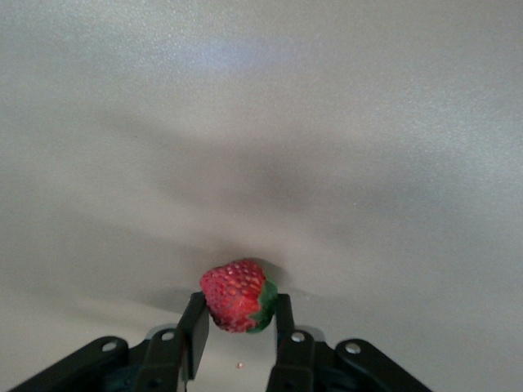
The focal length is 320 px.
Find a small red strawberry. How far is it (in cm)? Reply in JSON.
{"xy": [237, 297], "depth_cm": 13.6}
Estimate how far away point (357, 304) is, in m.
0.17
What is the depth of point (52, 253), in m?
0.16
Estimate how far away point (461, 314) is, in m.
0.17
